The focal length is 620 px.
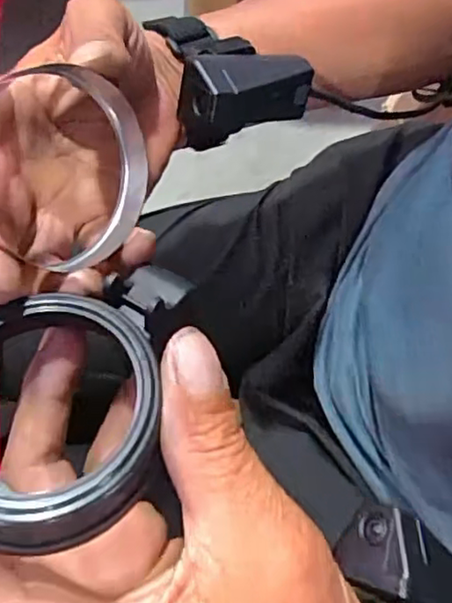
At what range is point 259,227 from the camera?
0.491 metres

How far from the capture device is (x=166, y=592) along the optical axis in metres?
0.174

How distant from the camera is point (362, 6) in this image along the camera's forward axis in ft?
1.131

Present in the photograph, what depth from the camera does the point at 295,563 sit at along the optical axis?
0.562 feet

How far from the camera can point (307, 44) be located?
341 millimetres

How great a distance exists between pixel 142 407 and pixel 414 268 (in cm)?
24.2

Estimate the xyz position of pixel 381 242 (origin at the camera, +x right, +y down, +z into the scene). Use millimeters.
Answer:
(103, -45, 431)

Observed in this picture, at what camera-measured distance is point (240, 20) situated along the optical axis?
333 millimetres

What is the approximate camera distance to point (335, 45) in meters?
0.345

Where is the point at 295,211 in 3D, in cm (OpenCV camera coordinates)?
(5.3, -7.6, 49.5)

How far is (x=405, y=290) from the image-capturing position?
38.4 centimetres

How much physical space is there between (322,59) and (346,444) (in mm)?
264

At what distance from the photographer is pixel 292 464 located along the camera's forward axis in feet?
1.548

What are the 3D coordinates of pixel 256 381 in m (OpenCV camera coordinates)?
(0.020, 0.052, 0.485)
